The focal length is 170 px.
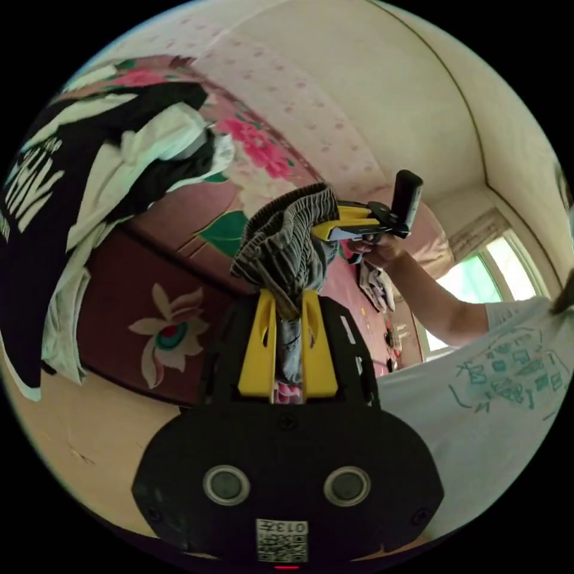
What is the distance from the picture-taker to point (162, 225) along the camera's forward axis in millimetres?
228

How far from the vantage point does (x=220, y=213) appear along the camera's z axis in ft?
1.140

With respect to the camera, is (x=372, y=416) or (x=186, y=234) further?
(x=186, y=234)

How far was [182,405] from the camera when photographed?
17.6 cm

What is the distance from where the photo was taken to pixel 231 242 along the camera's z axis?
346 millimetres

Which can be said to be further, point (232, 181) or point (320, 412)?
point (232, 181)

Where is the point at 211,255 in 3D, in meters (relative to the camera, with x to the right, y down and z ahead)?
(-0.148, -0.069, 0.295)

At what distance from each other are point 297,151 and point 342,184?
2.058 feet

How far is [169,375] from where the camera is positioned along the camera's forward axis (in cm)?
17.8

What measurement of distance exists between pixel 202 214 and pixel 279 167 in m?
0.709

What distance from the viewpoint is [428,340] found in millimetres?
1368

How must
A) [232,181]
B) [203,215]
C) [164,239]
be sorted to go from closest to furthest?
[164,239] → [203,215] → [232,181]

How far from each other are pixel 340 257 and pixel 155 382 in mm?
968

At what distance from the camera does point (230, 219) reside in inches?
14.40

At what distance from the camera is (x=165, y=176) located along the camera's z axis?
0.218 m

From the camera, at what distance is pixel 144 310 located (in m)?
0.179

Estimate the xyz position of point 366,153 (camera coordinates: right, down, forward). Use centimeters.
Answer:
(78.9, -141.0, 126.8)

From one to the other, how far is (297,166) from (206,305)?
127.6cm

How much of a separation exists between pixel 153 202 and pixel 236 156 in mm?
452

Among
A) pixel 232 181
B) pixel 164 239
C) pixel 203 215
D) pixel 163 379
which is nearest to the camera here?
pixel 163 379

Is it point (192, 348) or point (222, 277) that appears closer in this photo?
point (192, 348)

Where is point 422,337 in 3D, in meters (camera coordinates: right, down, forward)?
(1.417, 0.489, 1.414)

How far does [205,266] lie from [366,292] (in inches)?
39.33
